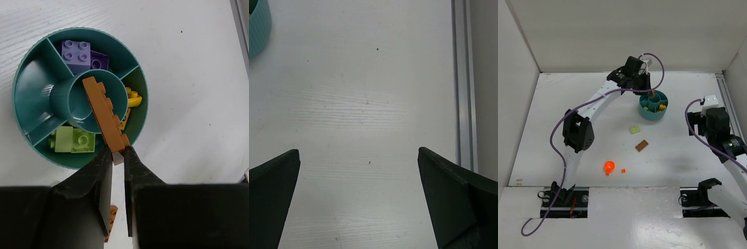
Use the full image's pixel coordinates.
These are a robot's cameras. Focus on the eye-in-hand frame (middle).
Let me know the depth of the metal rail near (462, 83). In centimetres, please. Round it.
43 centimetres
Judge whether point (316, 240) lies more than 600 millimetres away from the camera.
No
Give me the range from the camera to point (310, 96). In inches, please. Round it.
13 inches
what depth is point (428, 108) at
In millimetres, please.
394 millimetres
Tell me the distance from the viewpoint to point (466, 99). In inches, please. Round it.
17 inches
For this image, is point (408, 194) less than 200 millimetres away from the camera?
No
